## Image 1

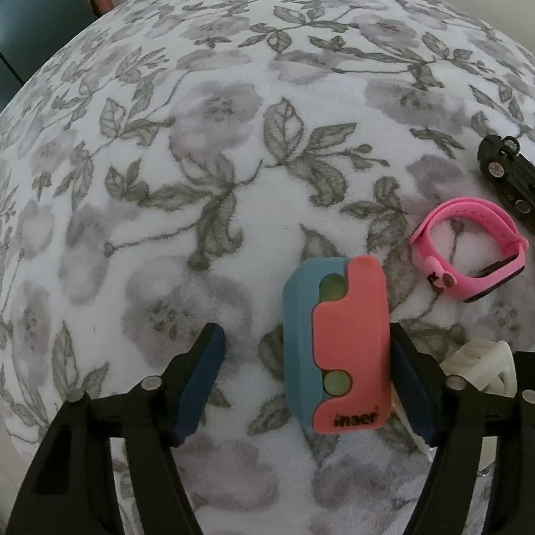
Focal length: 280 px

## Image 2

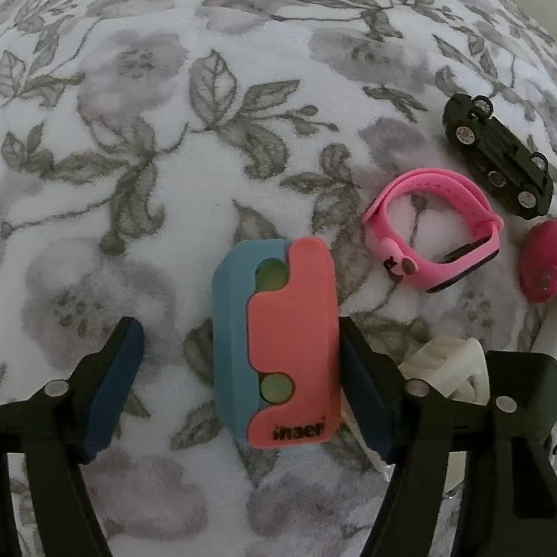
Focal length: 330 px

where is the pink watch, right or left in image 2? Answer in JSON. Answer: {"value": "right"}
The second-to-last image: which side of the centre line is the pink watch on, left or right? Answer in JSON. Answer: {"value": "right"}
